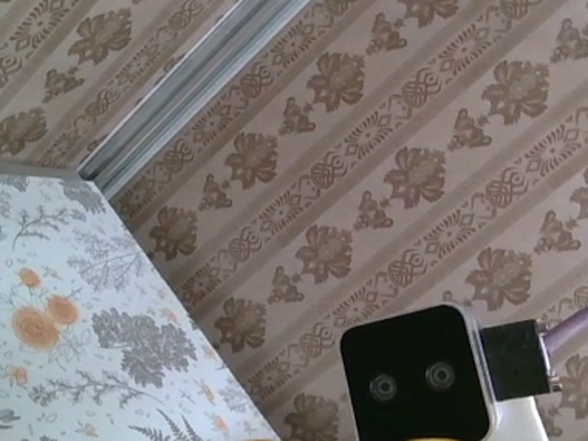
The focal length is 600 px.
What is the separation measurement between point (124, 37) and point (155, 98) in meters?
0.119

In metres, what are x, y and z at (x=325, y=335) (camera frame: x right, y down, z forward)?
(0.037, 0.131, 0.687)

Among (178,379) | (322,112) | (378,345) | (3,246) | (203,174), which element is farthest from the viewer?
(203,174)

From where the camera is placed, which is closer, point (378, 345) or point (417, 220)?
point (378, 345)

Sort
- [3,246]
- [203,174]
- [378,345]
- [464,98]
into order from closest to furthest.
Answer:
[378,345] → [3,246] → [464,98] → [203,174]

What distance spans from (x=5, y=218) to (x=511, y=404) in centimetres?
50.9

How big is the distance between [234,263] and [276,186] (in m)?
0.106

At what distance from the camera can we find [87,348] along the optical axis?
52.4 centimetres

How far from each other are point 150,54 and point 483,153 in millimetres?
373

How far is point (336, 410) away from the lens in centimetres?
68.1

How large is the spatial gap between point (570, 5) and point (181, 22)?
1.320 feet

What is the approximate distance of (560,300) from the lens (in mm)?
600

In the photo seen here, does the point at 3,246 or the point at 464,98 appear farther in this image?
the point at 464,98

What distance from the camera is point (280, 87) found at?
0.708 metres

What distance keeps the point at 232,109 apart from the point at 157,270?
0.221 m

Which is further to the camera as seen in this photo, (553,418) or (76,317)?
(553,418)

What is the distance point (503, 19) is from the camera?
622mm

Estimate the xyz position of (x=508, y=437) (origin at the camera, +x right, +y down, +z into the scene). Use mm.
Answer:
(64, 65, 173)

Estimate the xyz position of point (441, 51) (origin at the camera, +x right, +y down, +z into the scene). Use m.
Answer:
(0.159, -0.181, 0.644)

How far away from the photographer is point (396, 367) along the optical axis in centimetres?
18.0

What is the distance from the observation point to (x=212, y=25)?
2.286 ft

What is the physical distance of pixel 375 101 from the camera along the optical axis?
0.669 meters

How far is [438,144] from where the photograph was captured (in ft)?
2.115
